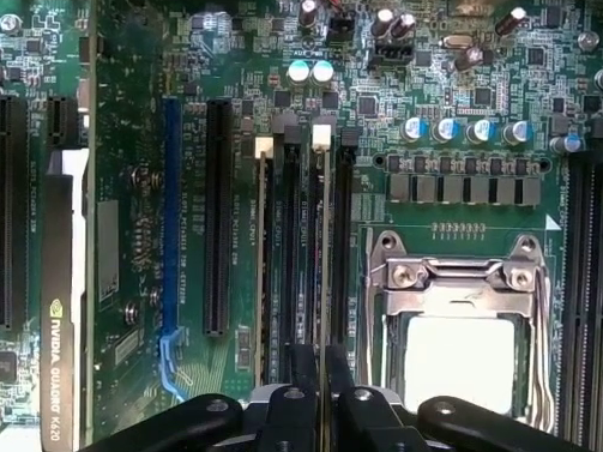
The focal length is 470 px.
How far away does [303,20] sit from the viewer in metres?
0.180

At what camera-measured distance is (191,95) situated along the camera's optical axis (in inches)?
7.22

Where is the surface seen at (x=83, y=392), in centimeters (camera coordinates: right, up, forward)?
(-5.6, -4.3, 11.9)

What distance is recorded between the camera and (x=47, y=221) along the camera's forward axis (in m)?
0.116

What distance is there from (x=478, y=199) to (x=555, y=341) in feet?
0.219

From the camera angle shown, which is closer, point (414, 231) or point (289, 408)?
point (289, 408)

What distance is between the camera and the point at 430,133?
188mm

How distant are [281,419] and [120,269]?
0.216 feet

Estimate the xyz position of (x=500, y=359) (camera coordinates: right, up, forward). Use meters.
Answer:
(0.078, -0.052, 0.188)

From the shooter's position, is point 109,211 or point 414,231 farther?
point 414,231

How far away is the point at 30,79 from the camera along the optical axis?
0.590 feet

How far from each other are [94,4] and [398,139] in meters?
0.119

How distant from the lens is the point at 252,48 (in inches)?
7.21

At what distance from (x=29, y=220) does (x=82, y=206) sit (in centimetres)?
8.5

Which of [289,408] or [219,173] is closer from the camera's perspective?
[289,408]

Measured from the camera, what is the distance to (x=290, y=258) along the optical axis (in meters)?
0.185

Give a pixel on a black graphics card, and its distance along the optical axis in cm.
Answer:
(61, 318), 11.7 cm

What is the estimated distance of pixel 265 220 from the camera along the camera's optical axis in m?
0.181

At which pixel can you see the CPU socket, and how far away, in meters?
(457, 330), 0.187 meters
